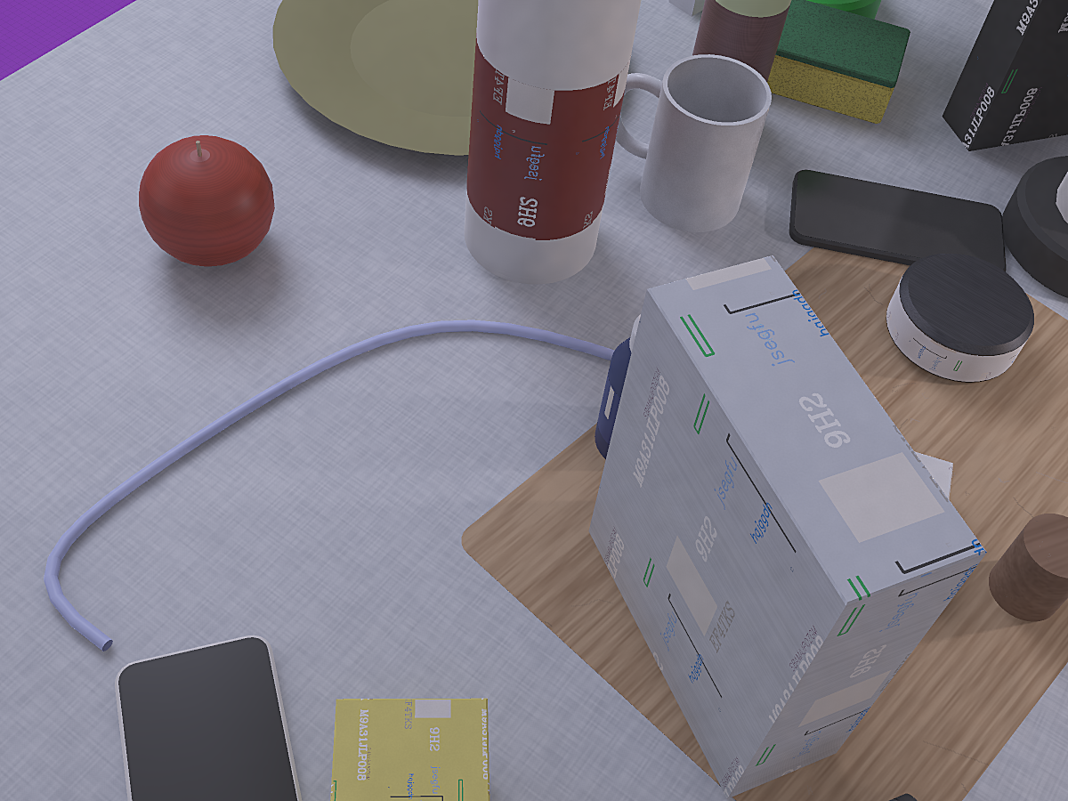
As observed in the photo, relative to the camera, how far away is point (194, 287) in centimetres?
76.5

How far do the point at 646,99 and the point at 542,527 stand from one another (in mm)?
382

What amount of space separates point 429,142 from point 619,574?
0.35 m

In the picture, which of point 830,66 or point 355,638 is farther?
point 830,66

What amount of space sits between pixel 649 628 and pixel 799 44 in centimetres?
48.6

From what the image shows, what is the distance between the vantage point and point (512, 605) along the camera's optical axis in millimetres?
652

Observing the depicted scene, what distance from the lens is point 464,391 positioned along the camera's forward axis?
2.411 ft

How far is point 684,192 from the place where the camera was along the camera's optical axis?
80.8 centimetres

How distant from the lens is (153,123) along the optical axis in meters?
0.85

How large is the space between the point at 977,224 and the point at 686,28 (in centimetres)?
28.0

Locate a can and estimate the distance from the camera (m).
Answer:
(959,318), 0.759 m

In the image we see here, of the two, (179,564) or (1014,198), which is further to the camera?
(1014,198)

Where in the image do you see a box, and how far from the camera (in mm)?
[768, 523], 479 mm

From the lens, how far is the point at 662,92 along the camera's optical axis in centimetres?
78.0

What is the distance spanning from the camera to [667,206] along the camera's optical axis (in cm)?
82.4

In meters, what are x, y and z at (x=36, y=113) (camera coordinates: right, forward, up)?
(-0.341, 0.847, 0.197)

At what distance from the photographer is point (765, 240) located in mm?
836

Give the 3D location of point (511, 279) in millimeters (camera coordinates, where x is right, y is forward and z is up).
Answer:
(-15, 791, 77)

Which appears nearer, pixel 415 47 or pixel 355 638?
pixel 355 638
